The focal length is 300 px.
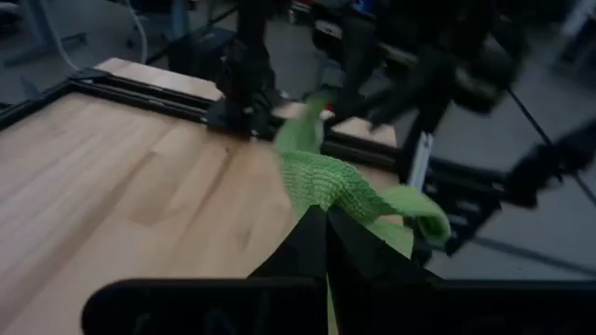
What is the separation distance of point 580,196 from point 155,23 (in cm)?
341.1

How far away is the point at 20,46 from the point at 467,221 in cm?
312.3

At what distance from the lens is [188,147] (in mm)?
580

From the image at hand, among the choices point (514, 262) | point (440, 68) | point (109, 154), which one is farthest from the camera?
point (514, 262)

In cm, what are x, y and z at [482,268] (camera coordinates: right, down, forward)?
(86.5, 46.6, 141.8)

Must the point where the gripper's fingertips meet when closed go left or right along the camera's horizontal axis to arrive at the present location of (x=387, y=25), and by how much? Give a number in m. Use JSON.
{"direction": "right", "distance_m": 0.067}

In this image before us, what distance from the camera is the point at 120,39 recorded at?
261.2 centimetres

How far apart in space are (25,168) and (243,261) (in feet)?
1.25

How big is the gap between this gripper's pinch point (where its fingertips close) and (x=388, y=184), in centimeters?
51.6

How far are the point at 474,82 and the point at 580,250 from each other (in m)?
2.02

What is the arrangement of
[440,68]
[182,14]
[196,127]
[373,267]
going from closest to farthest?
[373,267]
[440,68]
[196,127]
[182,14]

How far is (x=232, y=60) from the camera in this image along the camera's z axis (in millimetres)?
532

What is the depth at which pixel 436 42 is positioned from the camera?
24.9 centimetres

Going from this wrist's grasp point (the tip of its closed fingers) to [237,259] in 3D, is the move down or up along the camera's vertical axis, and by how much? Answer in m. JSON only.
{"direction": "down", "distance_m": 0.105}

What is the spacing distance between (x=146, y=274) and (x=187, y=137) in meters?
0.30

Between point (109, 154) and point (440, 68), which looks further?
point (109, 154)

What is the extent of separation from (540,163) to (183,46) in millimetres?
1782

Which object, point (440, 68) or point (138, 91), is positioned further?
point (138, 91)

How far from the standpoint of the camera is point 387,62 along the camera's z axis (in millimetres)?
281

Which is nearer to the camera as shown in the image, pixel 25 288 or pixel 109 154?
pixel 25 288

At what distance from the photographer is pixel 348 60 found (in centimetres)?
26.7

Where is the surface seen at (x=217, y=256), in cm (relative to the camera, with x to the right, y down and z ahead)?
(-11.5, 11.9, 41.7)

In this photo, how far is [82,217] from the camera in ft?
1.40

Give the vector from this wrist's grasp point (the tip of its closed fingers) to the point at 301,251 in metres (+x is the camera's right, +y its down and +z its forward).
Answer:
(-0.010, 0.000, -0.040)

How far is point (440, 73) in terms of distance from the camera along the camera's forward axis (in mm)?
245

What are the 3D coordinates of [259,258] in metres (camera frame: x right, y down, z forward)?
(-0.058, 0.124, 0.426)

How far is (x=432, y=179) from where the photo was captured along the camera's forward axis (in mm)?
602
